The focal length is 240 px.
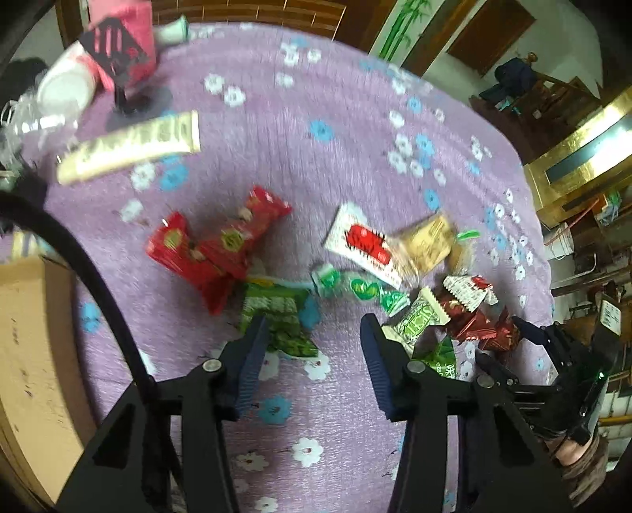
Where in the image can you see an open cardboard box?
(28, 336)

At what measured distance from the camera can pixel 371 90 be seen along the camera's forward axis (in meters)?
0.241

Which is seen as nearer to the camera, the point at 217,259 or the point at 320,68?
the point at 217,259

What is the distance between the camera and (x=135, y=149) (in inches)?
5.65

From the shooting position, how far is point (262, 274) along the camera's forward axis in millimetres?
164

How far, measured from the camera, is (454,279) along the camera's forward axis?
0.605 feet

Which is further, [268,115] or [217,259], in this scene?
[268,115]

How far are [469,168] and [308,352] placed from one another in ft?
0.981

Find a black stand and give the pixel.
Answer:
(123, 59)

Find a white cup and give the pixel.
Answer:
[65, 89]

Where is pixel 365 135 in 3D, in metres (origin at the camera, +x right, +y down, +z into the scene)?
(0.053, -0.128, 0.223)

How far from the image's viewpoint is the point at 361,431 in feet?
0.494

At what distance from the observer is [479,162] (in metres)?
0.270

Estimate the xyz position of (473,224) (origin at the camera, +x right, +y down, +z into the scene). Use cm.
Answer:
(18.8, -4.2, 23.7)

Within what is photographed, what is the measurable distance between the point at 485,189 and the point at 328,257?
252 mm

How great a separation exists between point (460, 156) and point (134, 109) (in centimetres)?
39.7

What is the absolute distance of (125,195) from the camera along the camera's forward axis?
5.78 inches

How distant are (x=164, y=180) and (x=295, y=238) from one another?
116 mm

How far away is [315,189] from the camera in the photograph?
0.632ft

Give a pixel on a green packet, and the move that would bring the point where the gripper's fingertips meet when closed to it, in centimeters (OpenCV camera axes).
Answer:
[277, 316], offset (-2.2, 0.0, 1.9)

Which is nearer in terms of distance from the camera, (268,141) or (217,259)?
(217,259)

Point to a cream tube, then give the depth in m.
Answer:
(130, 148), 0.142 m
